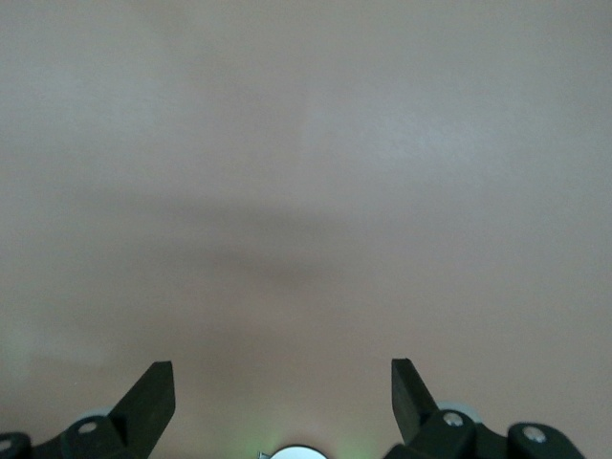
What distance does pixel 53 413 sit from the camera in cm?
79.8

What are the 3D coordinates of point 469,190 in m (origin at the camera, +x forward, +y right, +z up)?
(0.618, 0.269, 0.067)

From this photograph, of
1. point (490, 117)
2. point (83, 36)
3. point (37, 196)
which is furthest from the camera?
point (37, 196)

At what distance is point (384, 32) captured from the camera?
0.592 m

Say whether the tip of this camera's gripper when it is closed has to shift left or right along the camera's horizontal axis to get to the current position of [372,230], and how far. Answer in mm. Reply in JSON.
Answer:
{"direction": "right", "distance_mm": 123}

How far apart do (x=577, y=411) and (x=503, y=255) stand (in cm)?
31.5

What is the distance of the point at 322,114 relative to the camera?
62.6cm

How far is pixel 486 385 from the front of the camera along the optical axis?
0.665 meters

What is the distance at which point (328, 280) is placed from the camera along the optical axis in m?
0.673

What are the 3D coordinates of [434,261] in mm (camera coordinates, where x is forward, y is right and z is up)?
(644, 220, -53)

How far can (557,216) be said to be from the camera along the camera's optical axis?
603 millimetres

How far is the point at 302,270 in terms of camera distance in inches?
26.62

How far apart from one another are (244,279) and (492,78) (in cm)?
54.1

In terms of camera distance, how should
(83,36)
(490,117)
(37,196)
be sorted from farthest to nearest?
(37,196) > (83,36) > (490,117)

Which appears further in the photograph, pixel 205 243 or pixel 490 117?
pixel 205 243

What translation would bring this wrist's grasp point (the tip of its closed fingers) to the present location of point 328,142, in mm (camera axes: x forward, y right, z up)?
(469, 45, 212)

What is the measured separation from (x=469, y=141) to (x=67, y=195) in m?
0.744

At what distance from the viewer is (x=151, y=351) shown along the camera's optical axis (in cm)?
74.0

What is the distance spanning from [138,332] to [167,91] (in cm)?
46.8

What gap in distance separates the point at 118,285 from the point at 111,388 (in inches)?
9.05

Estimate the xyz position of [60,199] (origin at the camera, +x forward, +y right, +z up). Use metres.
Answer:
(0.715, -0.483, 0.062)

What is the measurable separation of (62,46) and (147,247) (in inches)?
15.53

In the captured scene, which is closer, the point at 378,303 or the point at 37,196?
the point at 378,303

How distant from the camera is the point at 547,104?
1.897 ft

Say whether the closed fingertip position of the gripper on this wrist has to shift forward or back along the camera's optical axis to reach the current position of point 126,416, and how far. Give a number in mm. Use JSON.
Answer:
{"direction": "back", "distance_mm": 49}

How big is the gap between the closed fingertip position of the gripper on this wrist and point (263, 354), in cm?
57.9

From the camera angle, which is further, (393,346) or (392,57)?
(393,346)
